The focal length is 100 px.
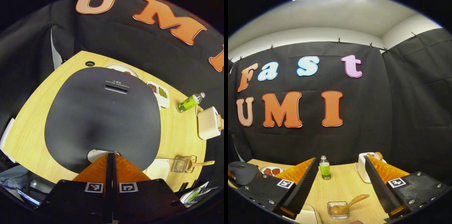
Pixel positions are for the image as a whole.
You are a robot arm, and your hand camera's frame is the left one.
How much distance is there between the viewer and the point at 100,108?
15.4 centimetres

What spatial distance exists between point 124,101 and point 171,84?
2.033 ft

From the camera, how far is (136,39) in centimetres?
41.2

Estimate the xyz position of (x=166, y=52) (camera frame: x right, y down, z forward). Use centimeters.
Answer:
(31.1, -38.1, 40.2)

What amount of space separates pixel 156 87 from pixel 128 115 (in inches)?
17.95

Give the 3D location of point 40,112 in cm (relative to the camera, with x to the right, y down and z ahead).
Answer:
(-28.6, -0.2, 32.5)

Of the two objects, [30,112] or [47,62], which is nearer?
[30,112]

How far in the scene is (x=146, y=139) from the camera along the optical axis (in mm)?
154

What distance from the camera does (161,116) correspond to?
44.0cm

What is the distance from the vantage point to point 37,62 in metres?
0.584

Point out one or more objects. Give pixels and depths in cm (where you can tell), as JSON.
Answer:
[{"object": "wooden table", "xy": [34, 133], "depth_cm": 27.3}, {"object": "green bottle", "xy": [189, 103], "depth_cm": 40.8}, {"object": "chopstick holder", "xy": [183, 164], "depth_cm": 28.3}, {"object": "clear container", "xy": [158, 168]}, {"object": "pale button", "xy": [96, 155], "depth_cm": 12.6}, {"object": "divided dish", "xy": [160, 95], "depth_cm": 49.7}]

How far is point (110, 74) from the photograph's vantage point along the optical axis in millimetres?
192

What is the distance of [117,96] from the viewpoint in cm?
17.2

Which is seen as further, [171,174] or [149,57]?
[149,57]

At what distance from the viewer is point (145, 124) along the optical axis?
0.164m

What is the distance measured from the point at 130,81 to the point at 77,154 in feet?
0.603

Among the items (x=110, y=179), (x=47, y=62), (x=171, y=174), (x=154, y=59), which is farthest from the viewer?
(x=47, y=62)

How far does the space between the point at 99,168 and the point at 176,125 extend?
1.621 feet
